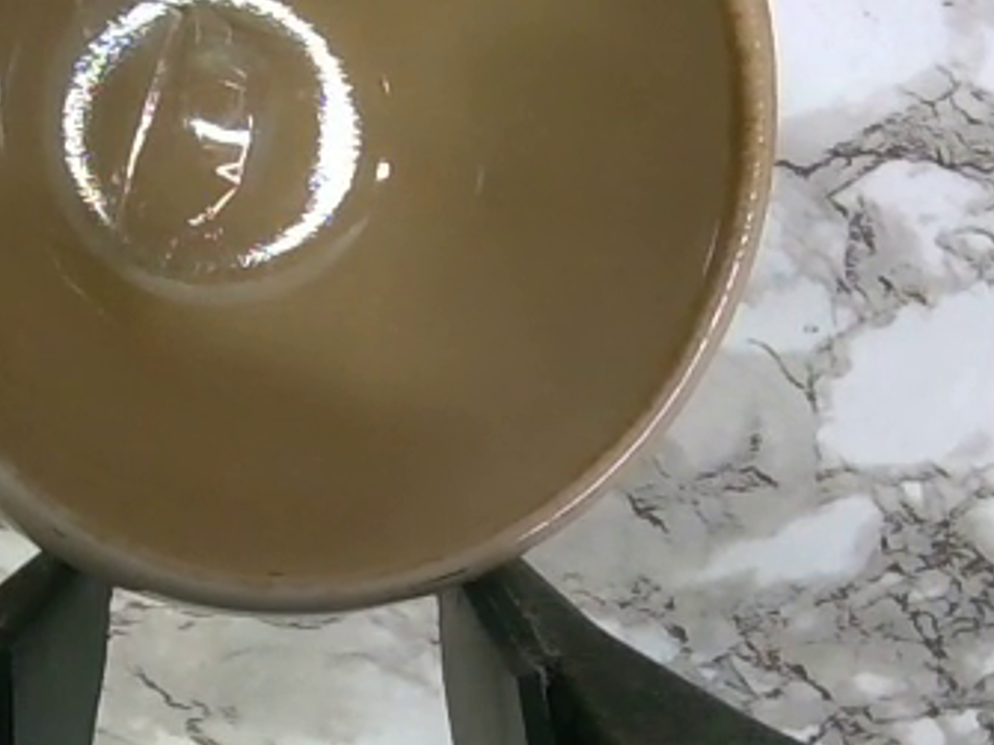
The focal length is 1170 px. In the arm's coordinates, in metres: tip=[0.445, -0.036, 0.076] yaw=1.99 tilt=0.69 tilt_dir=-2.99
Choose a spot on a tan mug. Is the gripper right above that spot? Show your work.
Tan mug: pixel (283, 75)
Going straight down, the gripper lands at: (209, 444)
Offset right in the picture ~ 0.004 m
Offset up in the picture ~ 0.058 m
Picture right, in the arm's axes = (cos(yaw), sin(yaw)) = (cos(1.99), sin(1.99)) = (-0.407, 0.913)
Picture up, in the arm's axes = (-sin(yaw), cos(yaw)) = (-0.913, -0.407)
Move = offset right * picture right + offset up * picture up = 0.004 * (-0.407, 0.913) + 0.058 * (-0.913, -0.407) = (-0.055, -0.020) m
Target = tip + move = (0.445, -0.036) + (-0.055, -0.020) = (0.390, -0.056) m
Length of the move = sqrt((-0.055)**2 + (-0.020)**2) = 0.059 m
Lined up (within 0.02 m)? 0.059 >= 0.02, so no
